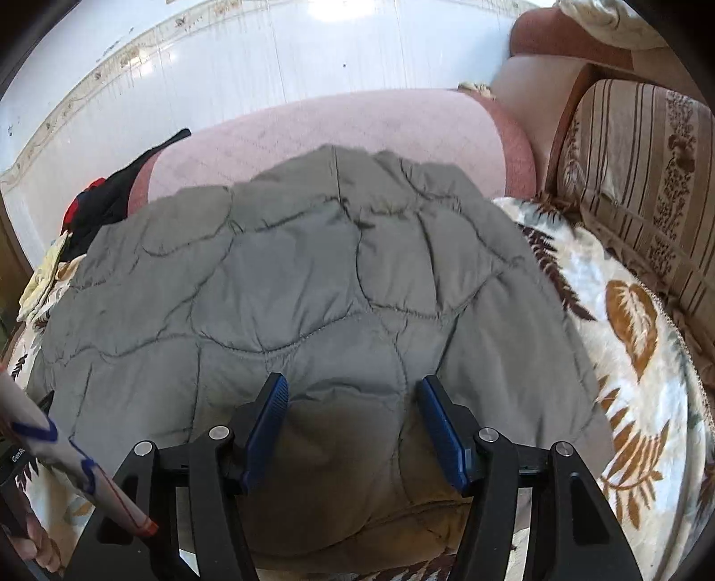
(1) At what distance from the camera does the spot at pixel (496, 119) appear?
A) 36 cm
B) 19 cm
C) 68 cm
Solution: A) 36 cm
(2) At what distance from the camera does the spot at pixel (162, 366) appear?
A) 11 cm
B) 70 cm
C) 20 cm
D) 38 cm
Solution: A) 11 cm
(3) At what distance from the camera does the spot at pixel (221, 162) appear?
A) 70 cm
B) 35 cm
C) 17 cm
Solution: B) 35 cm
